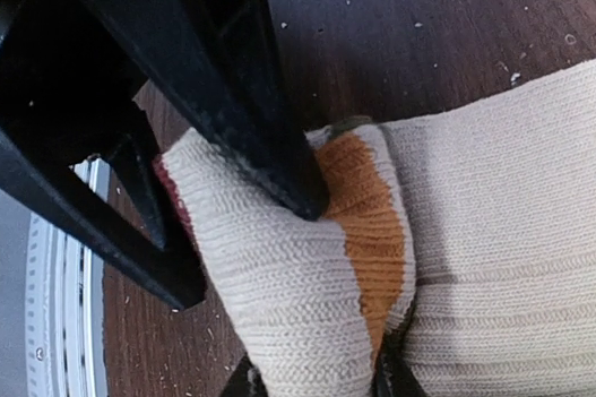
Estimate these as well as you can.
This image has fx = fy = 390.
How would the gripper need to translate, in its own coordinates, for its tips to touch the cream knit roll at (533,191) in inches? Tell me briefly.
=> It's 2.1 inches to the right, 1.7 inches up and 0.4 inches forward.
